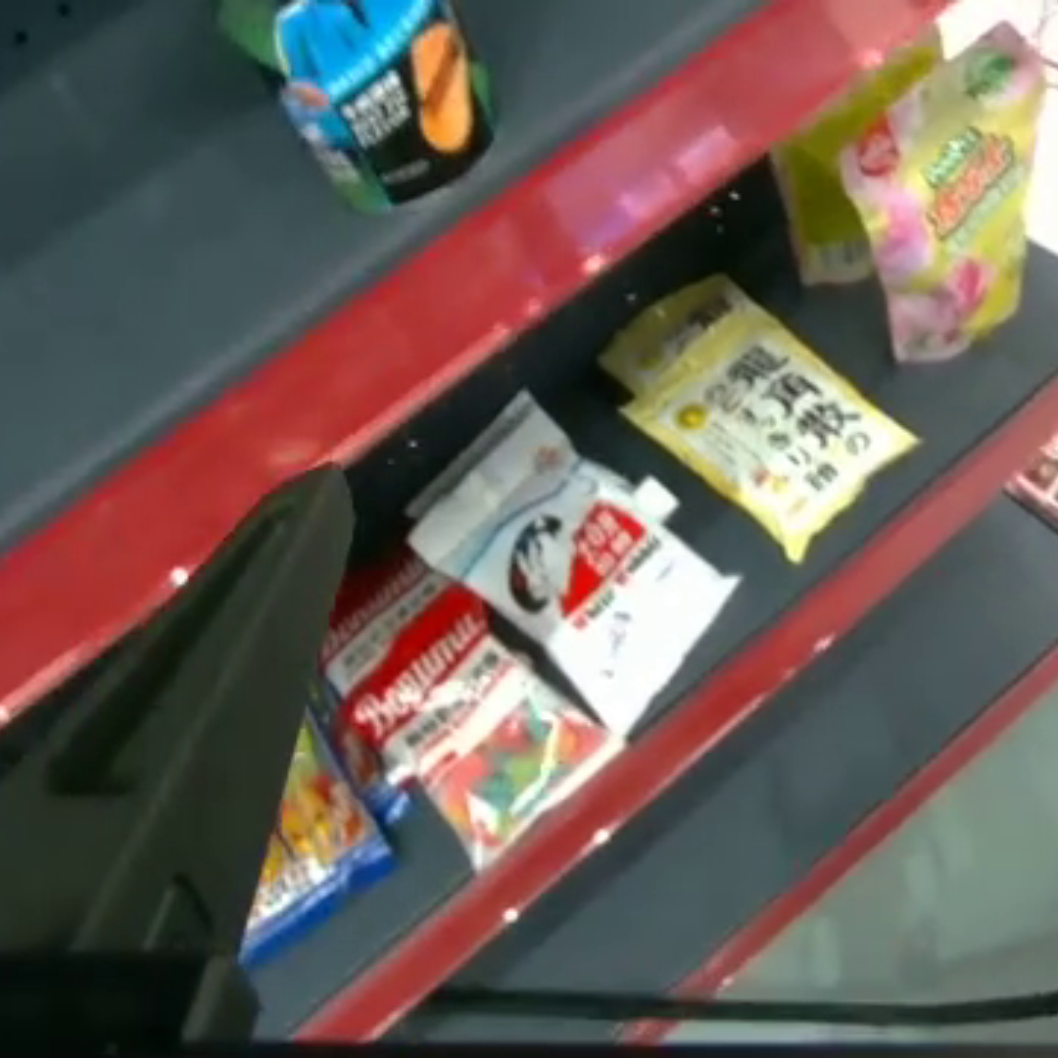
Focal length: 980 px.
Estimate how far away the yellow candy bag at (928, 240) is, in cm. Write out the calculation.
Real size ~ 20.6 cm
Endpoints: (916, 359), (948, 64)
Size in pixels = sqrt((948 - 916)**2 + (359 - 64)**2) = 297 px
Distance from the camera = focal length * real size / size in pixels = 980 * 20.6 / 297 = 68.0 cm
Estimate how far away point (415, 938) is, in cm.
63.8
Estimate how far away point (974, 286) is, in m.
0.71
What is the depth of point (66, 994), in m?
0.06
